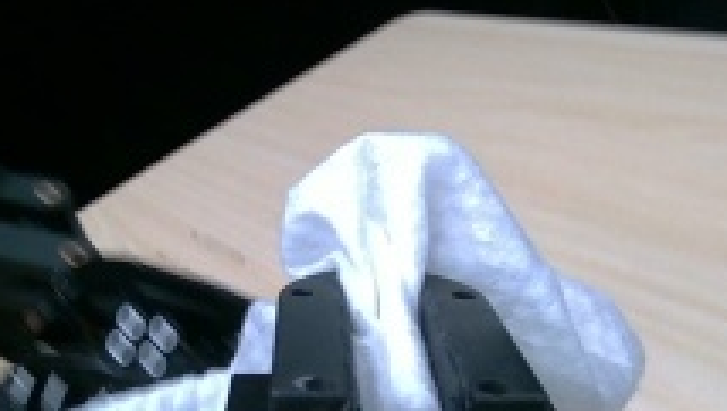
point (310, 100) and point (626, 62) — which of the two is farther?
point (310, 100)

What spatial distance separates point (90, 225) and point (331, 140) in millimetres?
175

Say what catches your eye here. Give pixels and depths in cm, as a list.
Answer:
- crumpled wet wipe (467, 236): 11.4 cm

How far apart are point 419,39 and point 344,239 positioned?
1.757ft

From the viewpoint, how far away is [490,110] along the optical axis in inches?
19.01

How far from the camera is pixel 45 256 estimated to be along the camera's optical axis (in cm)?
16.0

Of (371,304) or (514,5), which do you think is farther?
(514,5)

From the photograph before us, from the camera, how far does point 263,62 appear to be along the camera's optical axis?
2.962ft

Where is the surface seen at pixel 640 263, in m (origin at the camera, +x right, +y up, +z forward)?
(0.119, -0.026, 0.329)

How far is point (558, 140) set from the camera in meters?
0.433

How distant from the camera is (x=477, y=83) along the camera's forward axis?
523 mm

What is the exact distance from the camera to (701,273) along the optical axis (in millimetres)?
315

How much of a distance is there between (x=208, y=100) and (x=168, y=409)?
778mm

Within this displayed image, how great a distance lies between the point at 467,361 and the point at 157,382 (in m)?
0.091

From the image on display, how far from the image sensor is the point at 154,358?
150 mm

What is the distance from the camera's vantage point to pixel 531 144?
43.5 cm

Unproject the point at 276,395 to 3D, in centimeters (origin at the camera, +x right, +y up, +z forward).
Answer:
(-0.9, -1.9, 7.2)

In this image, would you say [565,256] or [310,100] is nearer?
[565,256]
